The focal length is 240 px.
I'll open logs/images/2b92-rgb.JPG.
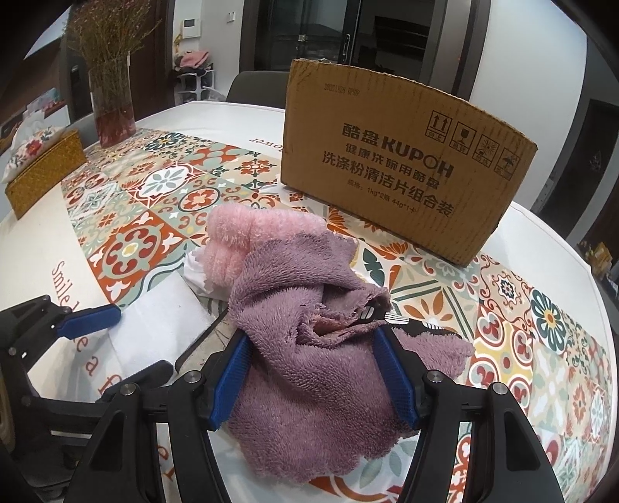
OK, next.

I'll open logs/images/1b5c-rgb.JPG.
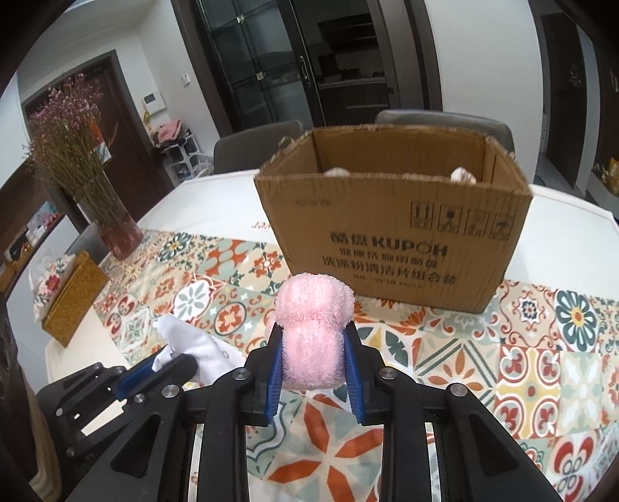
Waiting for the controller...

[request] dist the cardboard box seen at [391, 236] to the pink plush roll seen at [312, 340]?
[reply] 0.12 m or so.
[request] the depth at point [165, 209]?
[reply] It's roughly 0.67 m from the lens.
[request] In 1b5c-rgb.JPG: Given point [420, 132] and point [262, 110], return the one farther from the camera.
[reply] Point [262, 110] is more distant.
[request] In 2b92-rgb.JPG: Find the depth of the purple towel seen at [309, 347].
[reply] Estimated at 0.09 m.
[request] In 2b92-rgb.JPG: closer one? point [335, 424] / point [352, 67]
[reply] Point [335, 424], by the look of it.
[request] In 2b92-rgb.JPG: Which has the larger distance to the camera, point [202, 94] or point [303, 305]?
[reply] Point [202, 94] is the farther one.
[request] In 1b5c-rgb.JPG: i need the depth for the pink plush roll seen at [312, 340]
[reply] Depth: 0.09 m.
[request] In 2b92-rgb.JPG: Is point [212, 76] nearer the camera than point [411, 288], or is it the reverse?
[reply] Point [411, 288], I think.
